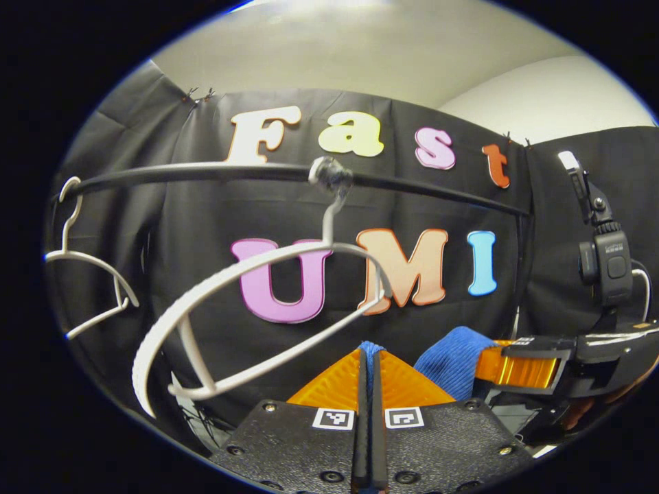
Of pixel 242,280 and pixel 489,166, the shallower in depth is pixel 242,280.
The photo places pixel 262,127 at a depth of 0.734 meters.
The estimated depth of pixel 500,139 from the camera is 0.809 meters.
The photo places pixel 386,333 at a depth of 0.657 meters.
In this image, the depth of pixel 297,190 is roughly 0.705 meters.
Measured from the camera, pixel 377,239 is 0.684 meters away.
distance from pixel 386,333 to pixel 500,139 is roughly 1.282 meters
In the real scene, pixel 297,190 and pixel 242,280 are separated by 0.368 meters, point to point.
